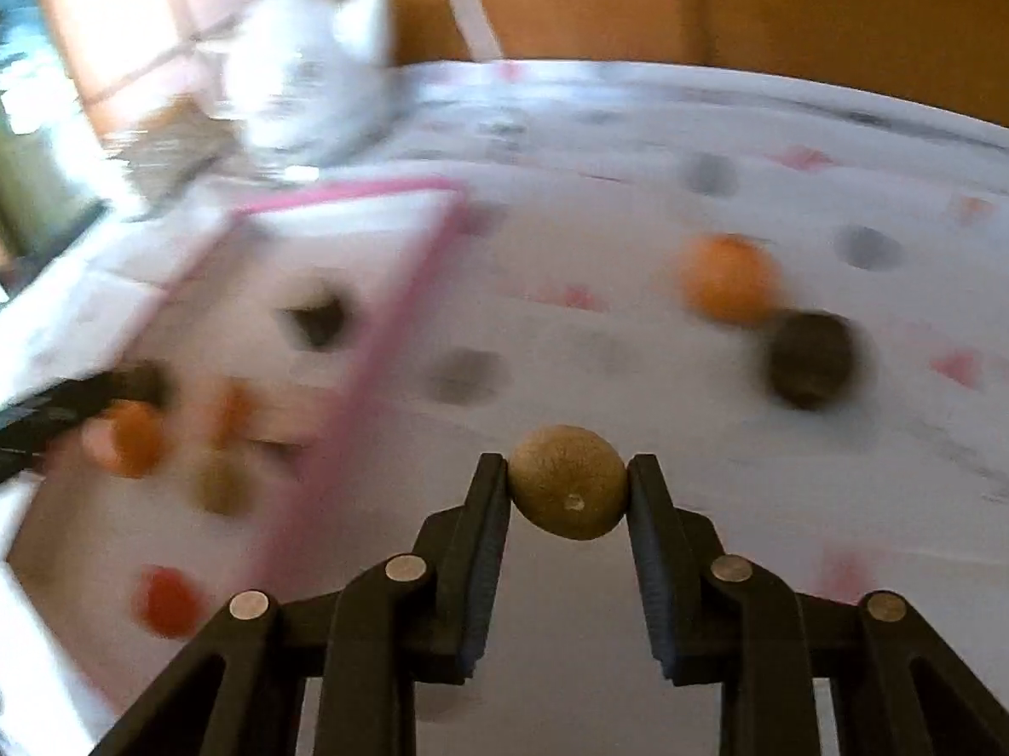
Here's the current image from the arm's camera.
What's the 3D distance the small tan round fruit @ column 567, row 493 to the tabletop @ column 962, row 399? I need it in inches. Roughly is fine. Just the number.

7

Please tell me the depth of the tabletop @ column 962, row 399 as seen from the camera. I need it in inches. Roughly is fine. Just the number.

7

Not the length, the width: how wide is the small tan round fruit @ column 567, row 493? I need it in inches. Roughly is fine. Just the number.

1

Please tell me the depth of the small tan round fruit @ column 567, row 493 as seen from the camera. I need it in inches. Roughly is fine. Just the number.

4

